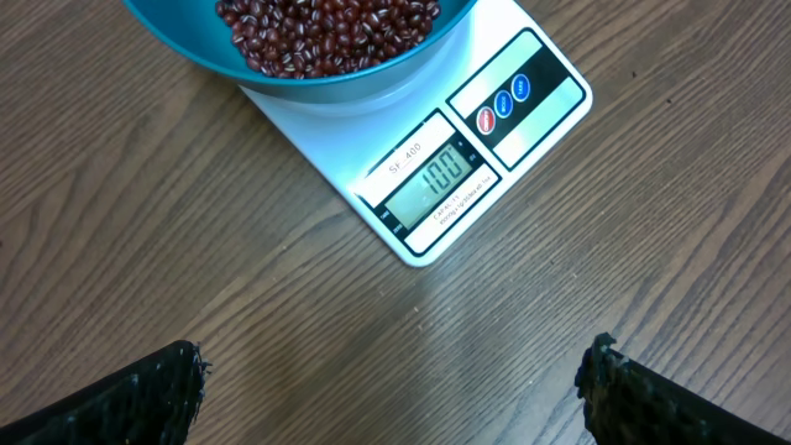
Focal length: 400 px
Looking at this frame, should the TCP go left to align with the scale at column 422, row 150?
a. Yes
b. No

b

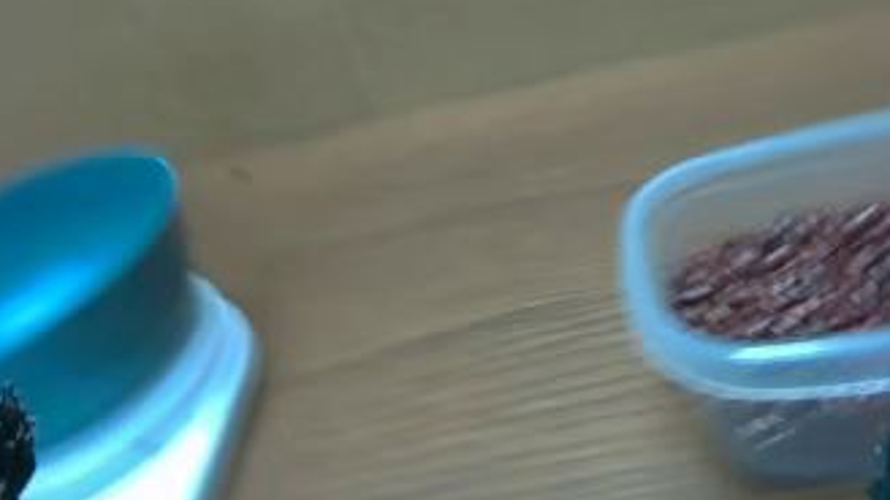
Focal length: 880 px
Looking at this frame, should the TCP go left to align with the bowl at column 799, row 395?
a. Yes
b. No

b

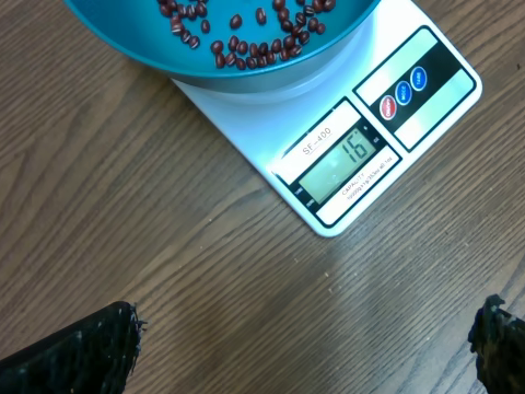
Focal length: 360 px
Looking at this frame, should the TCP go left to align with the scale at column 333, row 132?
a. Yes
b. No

b

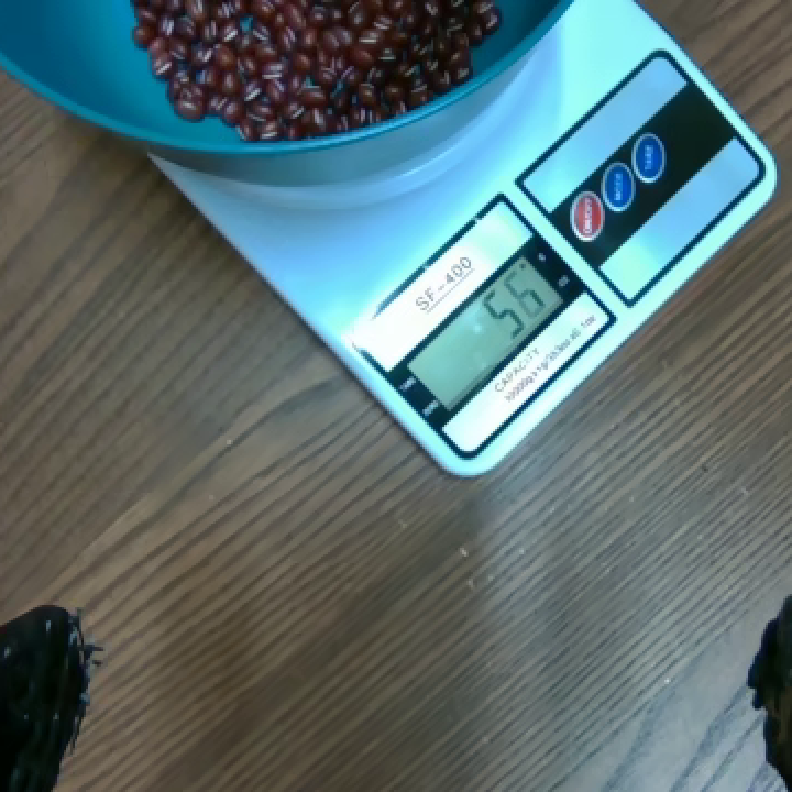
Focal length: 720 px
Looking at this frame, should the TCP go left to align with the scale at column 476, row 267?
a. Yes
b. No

b

